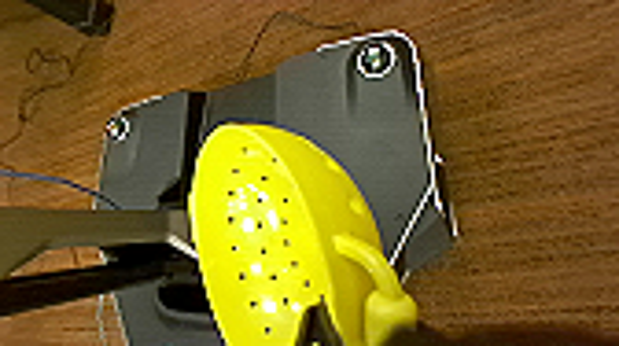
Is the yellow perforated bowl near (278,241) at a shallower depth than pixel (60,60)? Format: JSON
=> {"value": true}
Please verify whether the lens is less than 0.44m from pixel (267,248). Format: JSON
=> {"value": true}
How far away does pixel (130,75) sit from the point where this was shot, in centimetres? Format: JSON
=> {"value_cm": 107.0}
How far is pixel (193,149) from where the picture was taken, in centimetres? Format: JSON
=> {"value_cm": 62.9}
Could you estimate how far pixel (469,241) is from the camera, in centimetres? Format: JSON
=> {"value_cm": 56.0}
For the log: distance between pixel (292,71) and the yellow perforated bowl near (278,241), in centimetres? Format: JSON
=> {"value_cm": 40.7}
